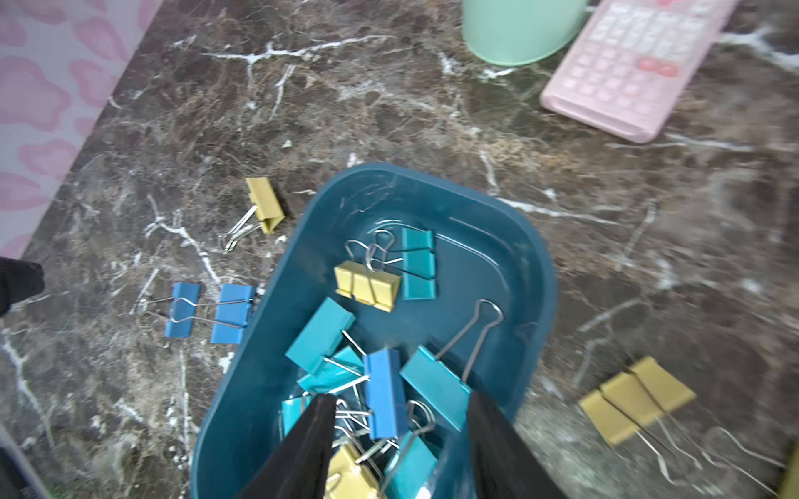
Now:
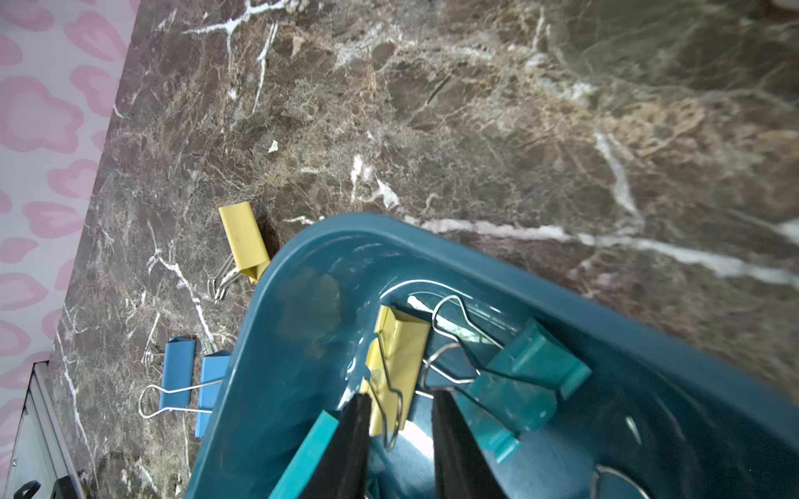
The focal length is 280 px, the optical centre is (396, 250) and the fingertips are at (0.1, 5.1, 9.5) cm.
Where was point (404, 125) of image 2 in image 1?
[384, 138]
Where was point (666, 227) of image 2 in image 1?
[507, 192]
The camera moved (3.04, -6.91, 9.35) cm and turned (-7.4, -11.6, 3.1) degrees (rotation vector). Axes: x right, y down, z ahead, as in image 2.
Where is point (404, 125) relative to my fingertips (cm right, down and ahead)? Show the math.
Match in image 1: (384, 138)
Lens distortion: small, but non-square pixels can throw off triangulation
Depth: about 16.0 cm
Right of the camera: about 0.5 cm
Down from the camera: about -6.7 cm
Offset = (right, down, depth) - fingertips = (0.5, -6.7, 16.0) - (0.1, 5.1, 9.5) = (0.4, -11.8, 6.5) cm
Between the fingers? no
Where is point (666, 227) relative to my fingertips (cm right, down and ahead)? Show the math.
Match in image 1: (507, 192)
Lens distortion: small, but non-square pixels can throw off triangulation
Depth: about 10.2 cm
Right of the camera = (x - centre x) * depth / focal length = (666 - 396) * 10.2 / 280 = 9.8 cm
Down from the camera = (y - centre y) * depth / focal length = (227 - 250) * 10.2 / 280 = -0.8 cm
Offset = (right, down, depth) - fingertips = (9.8, -0.8, 10.2) - (0.1, 5.1, 9.5) = (9.7, -5.9, 0.7) cm
Between the fingers? no
